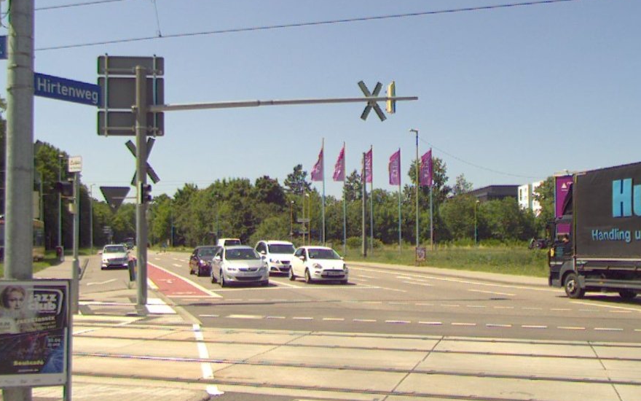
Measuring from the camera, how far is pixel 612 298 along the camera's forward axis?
19359mm

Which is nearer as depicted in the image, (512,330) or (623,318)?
(512,330)

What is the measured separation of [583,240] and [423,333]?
10.7 metres

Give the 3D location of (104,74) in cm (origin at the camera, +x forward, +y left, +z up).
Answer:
(1970, 594, 332)

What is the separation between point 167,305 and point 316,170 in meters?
59.8

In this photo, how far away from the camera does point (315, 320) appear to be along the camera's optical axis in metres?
14.3

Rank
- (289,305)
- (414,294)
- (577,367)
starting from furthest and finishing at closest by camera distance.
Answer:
1. (414,294)
2. (289,305)
3. (577,367)

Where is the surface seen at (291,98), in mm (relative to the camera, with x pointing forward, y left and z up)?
(20682, 838, 2814)

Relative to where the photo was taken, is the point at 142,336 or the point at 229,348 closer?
the point at 229,348

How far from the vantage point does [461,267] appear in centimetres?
3767

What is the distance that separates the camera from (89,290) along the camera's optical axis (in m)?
21.6

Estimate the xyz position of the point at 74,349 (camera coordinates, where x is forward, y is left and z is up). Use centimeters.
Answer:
(1073, 373, -217)

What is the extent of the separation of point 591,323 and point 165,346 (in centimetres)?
816

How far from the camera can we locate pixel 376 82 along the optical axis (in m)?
21.8

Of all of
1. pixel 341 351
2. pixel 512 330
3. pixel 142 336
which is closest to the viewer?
pixel 341 351

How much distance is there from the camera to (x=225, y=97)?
20082 mm

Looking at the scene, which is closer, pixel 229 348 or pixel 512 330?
pixel 229 348

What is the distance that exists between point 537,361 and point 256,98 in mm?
12579

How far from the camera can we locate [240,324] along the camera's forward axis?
44.8 ft

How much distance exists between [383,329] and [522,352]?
313 cm

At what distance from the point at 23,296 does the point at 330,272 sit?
884 inches

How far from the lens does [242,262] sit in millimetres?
26259

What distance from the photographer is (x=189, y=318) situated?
1481 centimetres
